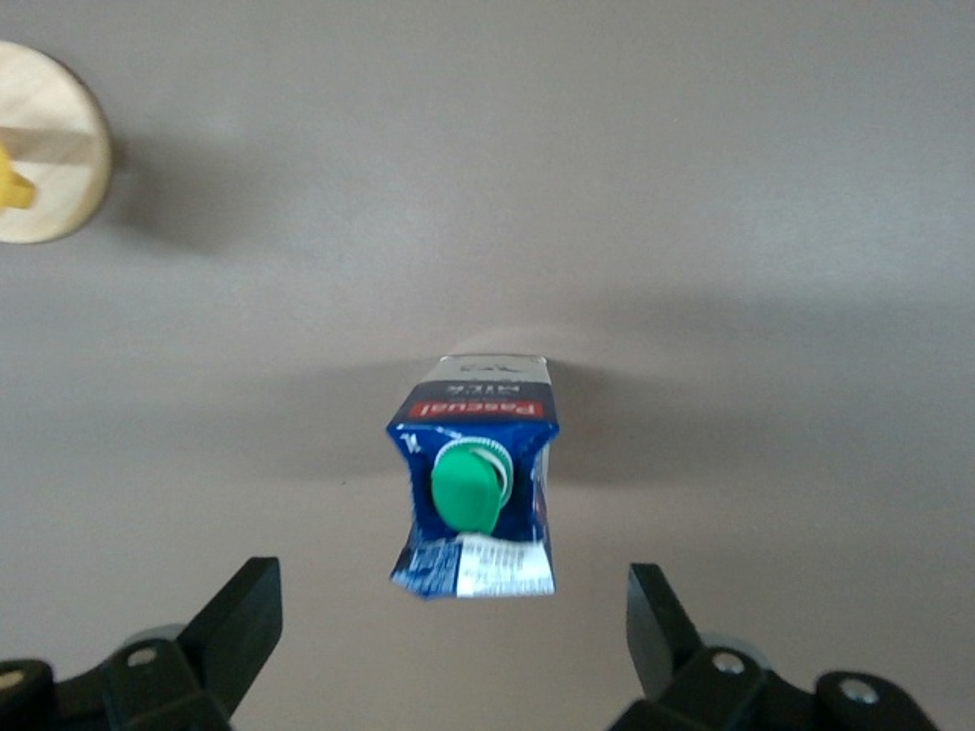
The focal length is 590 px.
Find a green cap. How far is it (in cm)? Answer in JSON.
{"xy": [473, 475], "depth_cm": 22.7}
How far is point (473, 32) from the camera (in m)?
0.386
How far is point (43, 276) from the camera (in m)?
0.426
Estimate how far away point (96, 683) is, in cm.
10.3
